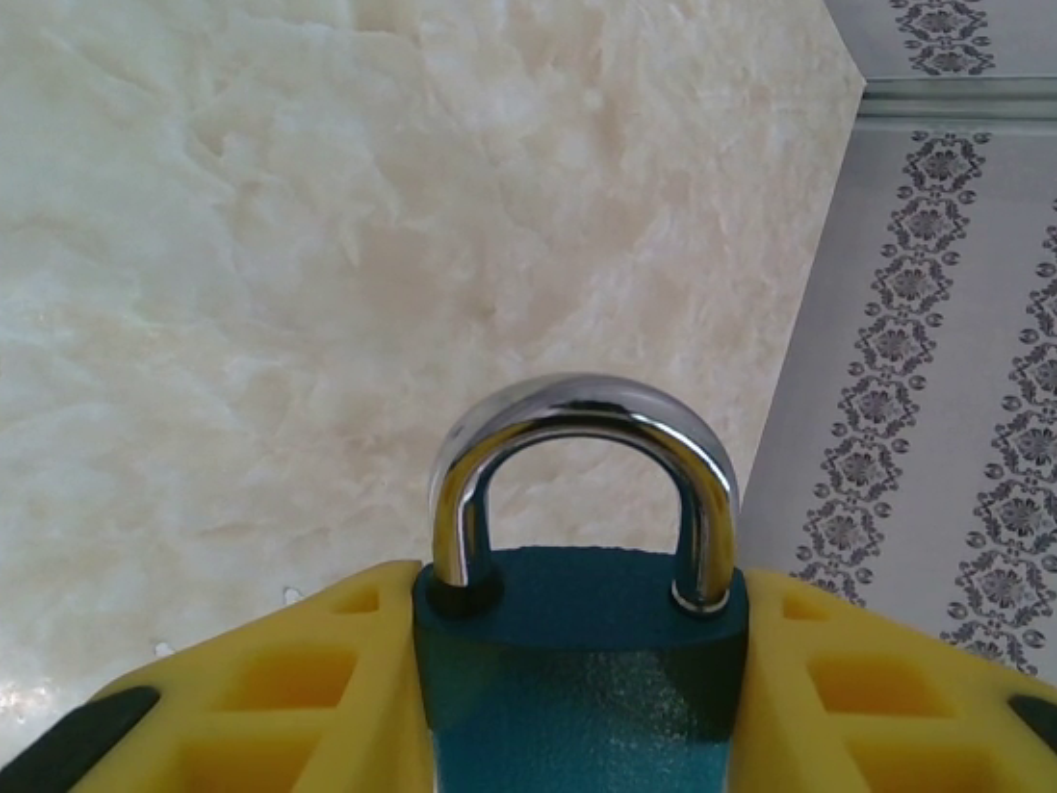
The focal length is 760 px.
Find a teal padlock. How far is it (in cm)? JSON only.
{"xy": [580, 668], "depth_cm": 7.7}
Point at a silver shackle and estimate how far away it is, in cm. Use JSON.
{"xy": [541, 409], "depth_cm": 7.7}
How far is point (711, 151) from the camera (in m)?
0.515
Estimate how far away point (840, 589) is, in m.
0.674
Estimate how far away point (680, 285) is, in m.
0.517
